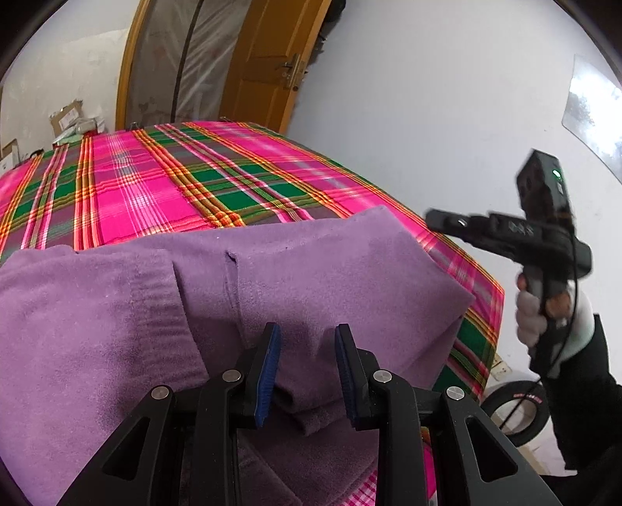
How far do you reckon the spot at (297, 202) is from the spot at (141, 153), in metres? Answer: 0.28 m.
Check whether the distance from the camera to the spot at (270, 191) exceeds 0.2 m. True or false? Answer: True.
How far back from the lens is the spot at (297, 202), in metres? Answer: 0.28 m.
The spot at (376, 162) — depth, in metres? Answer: 0.99 m.
